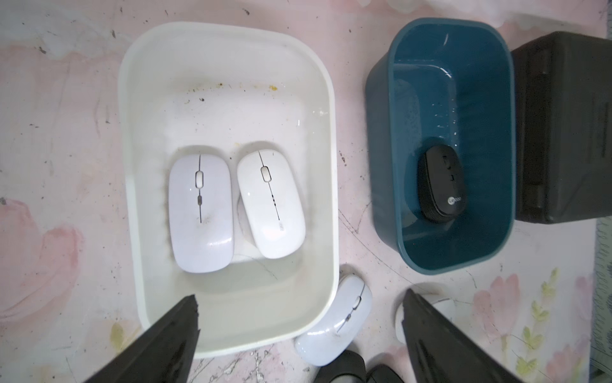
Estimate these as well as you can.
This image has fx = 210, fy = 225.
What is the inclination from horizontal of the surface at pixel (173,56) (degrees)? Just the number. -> 85
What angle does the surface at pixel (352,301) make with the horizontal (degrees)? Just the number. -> 12
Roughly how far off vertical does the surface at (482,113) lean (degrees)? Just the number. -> 6
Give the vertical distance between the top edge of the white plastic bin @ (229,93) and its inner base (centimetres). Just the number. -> 6.3
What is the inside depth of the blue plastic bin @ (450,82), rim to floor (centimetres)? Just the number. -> 6.4
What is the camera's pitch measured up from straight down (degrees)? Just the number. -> 17
